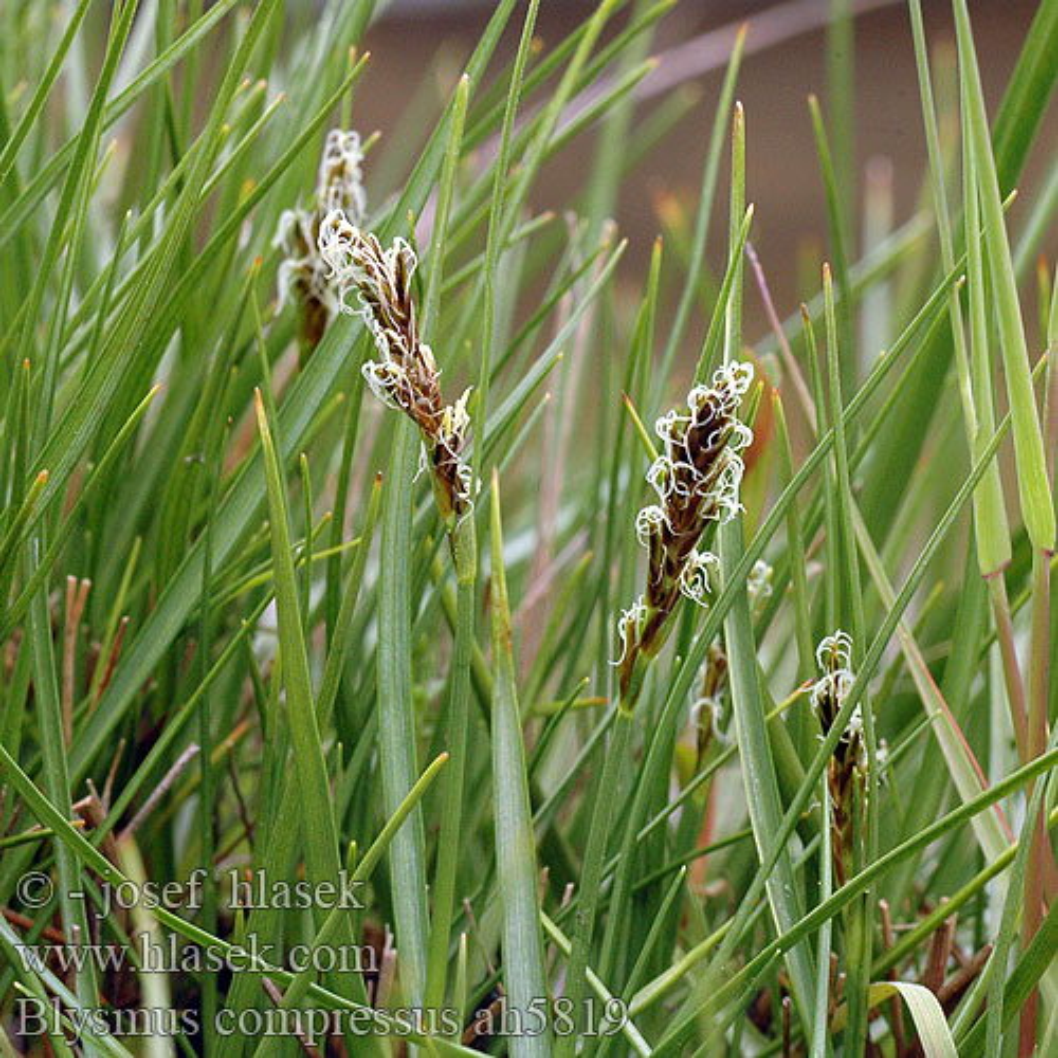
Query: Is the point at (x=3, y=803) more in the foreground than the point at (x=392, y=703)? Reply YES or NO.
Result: NO
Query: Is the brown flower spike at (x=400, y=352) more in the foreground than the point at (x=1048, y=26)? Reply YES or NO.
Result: YES
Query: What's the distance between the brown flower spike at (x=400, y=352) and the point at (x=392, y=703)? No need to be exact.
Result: 28mm
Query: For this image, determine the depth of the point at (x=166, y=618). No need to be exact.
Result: 174mm
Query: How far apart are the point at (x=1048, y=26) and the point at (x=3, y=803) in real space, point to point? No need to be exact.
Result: 112mm
